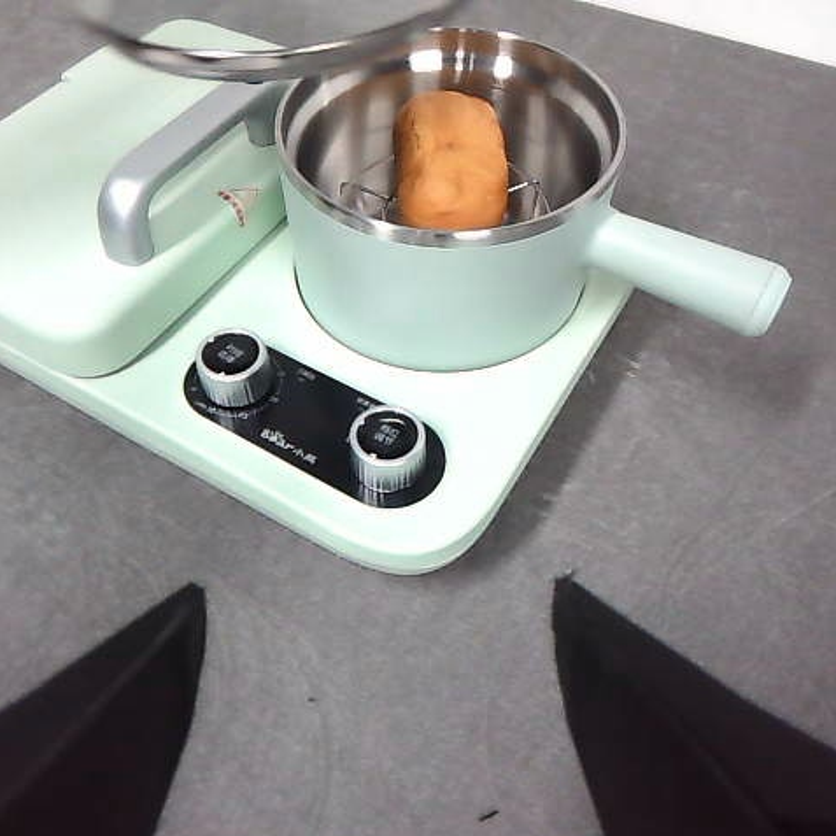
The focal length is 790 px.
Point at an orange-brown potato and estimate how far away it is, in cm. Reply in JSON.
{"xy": [453, 158], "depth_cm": 34.9}
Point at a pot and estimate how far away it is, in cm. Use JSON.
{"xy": [449, 263], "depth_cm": 32.4}
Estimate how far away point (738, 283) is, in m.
0.323
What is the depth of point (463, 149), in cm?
35.1
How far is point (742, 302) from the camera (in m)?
0.322
